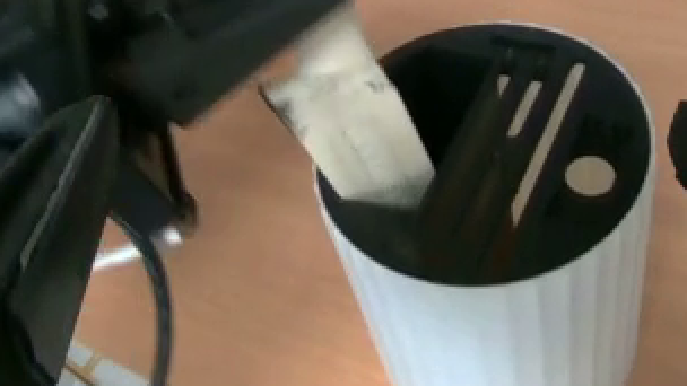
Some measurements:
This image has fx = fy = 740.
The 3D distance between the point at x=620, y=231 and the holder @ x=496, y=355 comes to 8.2 cm.
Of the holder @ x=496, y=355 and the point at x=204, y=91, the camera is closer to the point at x=204, y=91.
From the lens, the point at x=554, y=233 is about 31.2 cm away.
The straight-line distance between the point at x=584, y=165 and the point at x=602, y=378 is 13.2 cm.
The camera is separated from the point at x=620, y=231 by 30.2 cm.
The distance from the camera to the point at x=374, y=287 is 33.5 cm.
